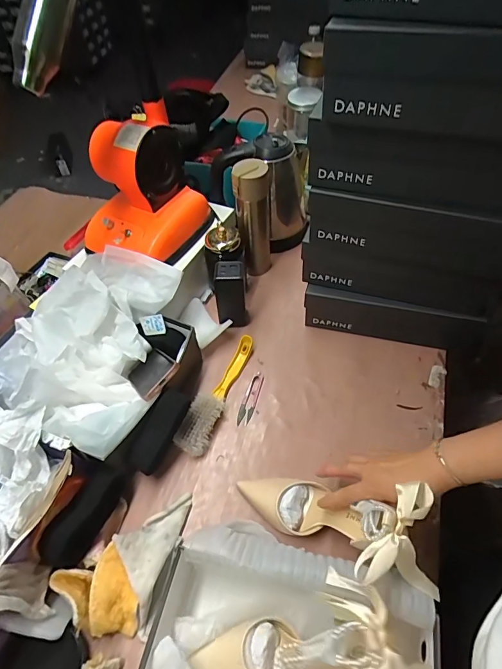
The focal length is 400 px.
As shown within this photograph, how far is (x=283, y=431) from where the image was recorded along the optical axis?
2.149ft

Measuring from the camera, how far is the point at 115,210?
70.5 cm

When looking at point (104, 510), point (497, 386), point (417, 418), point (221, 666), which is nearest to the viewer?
point (221, 666)

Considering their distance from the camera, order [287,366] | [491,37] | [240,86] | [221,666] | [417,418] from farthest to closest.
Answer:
[240,86]
[287,366]
[417,418]
[221,666]
[491,37]

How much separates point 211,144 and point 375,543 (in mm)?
889

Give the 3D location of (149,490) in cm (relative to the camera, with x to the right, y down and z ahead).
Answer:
(-15.3, 23.7, 60.3)

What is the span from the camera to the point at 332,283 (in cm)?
68.8

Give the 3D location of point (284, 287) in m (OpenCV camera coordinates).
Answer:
(0.072, -0.099, 0.848)

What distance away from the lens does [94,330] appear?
65.2cm

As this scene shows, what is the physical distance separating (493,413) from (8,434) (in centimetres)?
101.8

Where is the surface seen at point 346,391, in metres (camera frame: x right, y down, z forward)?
(0.163, 0.097, 0.681)

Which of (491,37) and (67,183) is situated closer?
(491,37)

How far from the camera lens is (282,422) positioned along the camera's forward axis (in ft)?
2.177

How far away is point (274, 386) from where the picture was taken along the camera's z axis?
702 millimetres

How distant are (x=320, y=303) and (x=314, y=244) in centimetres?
12.5

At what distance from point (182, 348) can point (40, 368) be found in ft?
0.697

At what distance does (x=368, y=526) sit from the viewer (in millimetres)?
462

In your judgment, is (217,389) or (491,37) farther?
(217,389)

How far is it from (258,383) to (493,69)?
1.710 ft

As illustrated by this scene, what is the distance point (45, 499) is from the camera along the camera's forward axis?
18.65 inches

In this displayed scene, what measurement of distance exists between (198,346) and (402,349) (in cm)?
37.2

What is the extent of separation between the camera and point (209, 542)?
47.6cm

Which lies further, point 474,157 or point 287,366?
point 287,366
